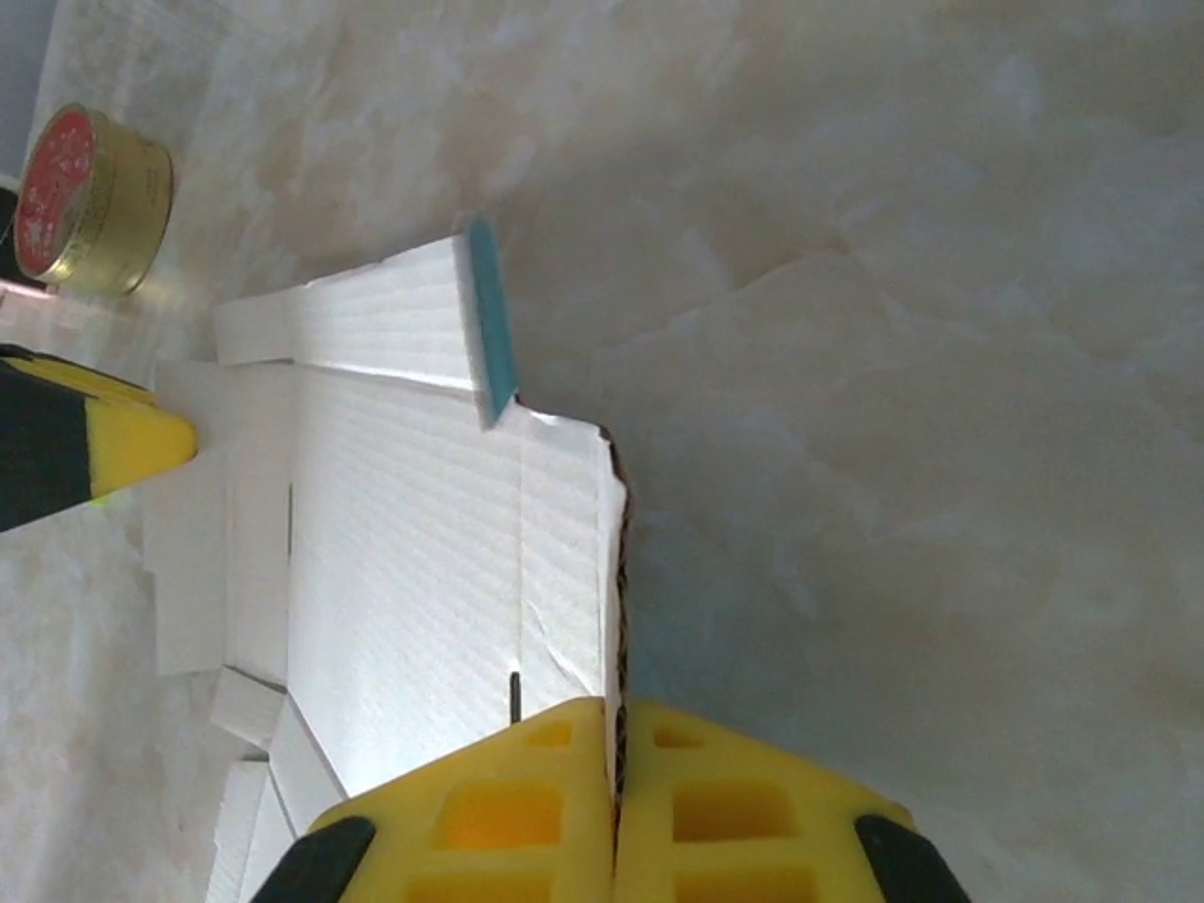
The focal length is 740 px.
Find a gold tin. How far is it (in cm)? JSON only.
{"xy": [85, 198], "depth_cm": 37.6}
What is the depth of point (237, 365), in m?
0.293
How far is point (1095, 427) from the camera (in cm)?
15.5
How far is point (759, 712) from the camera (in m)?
0.188
